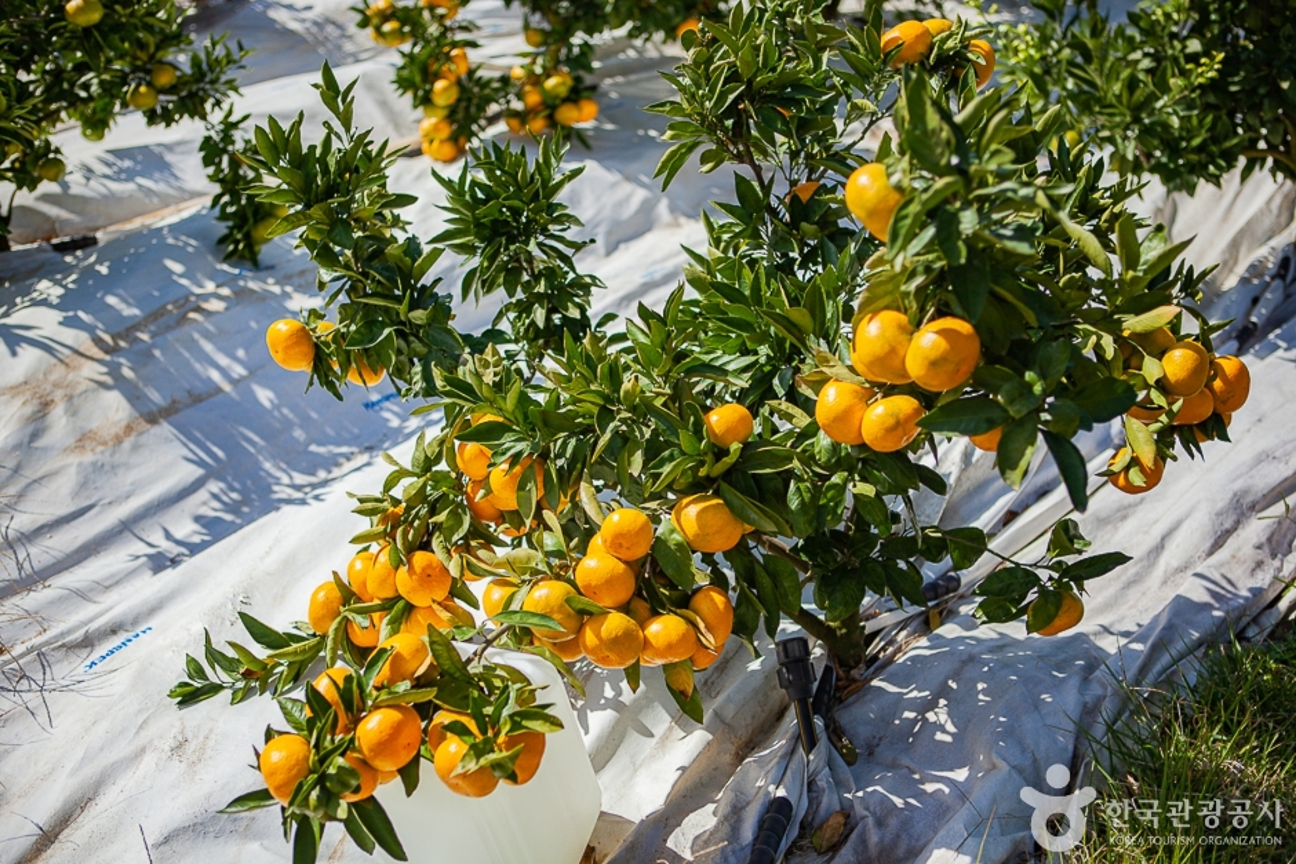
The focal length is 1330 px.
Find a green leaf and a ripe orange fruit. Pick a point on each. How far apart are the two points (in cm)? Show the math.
Green leaf: pixel (965, 416), depth ~ 116.4 cm
Ripe orange fruit: pixel (943, 354), depth ~ 113.0 cm
Difference in the image plane ~ 5.9 cm
Depth difference = 116.4 - 113.0 = 3.4 cm
Total distance = sqrt(difference in the image plane**2 + depth difference**2) = sqrt(5.9**2 + 3.4**2) = 6.8 cm
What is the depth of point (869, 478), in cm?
130.5
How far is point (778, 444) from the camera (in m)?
1.363
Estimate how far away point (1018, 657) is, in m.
1.711
